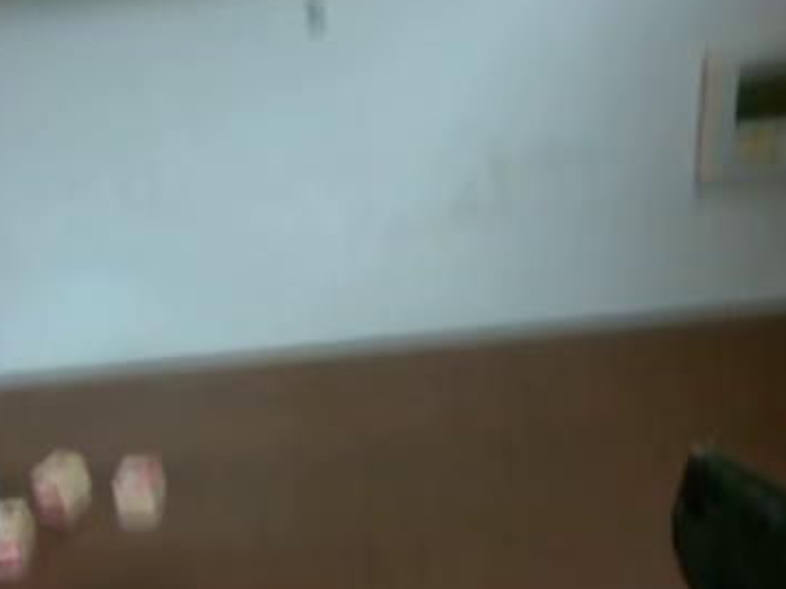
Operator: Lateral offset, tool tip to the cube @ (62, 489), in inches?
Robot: Left: 6.7 inches
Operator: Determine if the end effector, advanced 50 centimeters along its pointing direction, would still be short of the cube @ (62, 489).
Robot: No
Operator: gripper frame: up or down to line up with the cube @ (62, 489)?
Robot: Down
